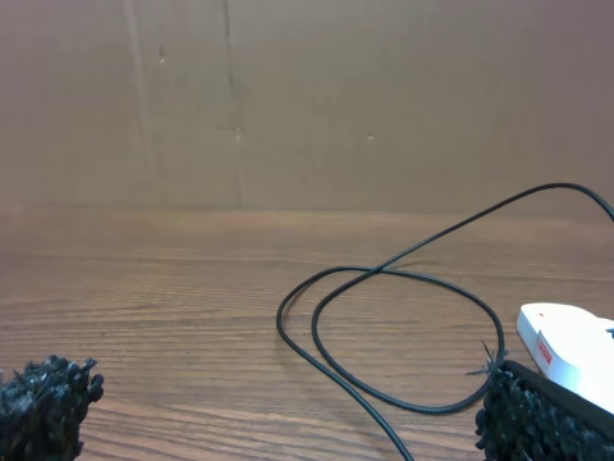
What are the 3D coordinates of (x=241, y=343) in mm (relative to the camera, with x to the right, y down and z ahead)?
(-60, 102, 374)

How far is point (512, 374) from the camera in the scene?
8.9cm

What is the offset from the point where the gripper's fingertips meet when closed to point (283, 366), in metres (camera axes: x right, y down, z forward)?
(-0.016, 0.080, 0.253)

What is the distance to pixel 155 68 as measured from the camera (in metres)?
0.58

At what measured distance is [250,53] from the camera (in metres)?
0.56

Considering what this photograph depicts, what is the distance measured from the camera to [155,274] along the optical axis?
482mm

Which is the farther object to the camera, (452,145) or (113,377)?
(452,145)

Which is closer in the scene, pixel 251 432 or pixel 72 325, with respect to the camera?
pixel 251 432

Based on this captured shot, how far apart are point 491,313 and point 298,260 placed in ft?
0.71

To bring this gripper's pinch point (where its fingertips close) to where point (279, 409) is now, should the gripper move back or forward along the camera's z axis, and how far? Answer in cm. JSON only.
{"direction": "forward", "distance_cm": 21.6}

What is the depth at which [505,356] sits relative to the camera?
1.165ft

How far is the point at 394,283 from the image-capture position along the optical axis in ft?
1.51

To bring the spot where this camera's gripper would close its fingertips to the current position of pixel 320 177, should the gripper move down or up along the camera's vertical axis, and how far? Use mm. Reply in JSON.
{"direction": "up", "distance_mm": 114}

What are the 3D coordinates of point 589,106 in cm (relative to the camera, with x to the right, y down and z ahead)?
(36.5, -16.0, 54.6)

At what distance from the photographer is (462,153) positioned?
0.59 metres

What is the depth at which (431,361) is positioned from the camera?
353mm

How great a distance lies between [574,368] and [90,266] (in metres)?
0.50

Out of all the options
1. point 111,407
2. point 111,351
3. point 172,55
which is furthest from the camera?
point 172,55

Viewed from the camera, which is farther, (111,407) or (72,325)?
(72,325)

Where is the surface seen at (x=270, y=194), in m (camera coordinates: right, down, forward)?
(-0.057, -0.056, 0.639)

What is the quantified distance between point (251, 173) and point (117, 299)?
0.28m

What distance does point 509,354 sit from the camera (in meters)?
0.36

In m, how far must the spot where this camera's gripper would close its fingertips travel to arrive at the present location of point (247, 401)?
0.24

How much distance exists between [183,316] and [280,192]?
28.1 centimetres

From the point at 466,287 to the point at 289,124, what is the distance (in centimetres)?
32.2

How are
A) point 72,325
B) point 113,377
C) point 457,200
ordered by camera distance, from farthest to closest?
1. point 457,200
2. point 72,325
3. point 113,377

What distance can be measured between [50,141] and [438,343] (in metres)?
0.63
